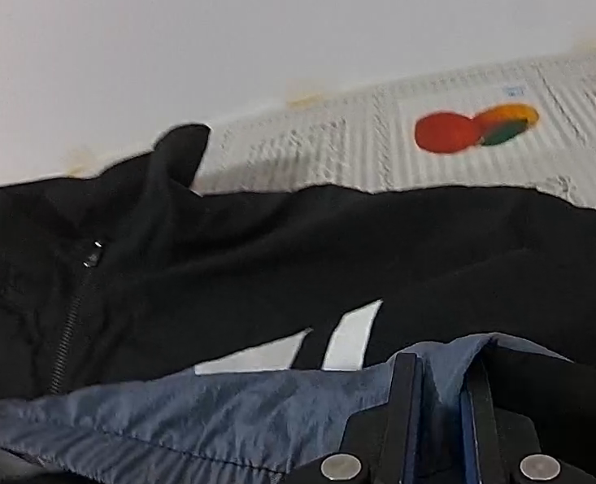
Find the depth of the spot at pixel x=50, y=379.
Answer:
10.4 inches.
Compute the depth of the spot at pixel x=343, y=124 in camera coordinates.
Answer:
14.2 inches.
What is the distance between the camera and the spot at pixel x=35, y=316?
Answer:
11.9 inches.
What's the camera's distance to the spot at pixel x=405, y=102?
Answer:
14.0 inches.
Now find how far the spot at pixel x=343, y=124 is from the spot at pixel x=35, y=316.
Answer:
10.0 inches.
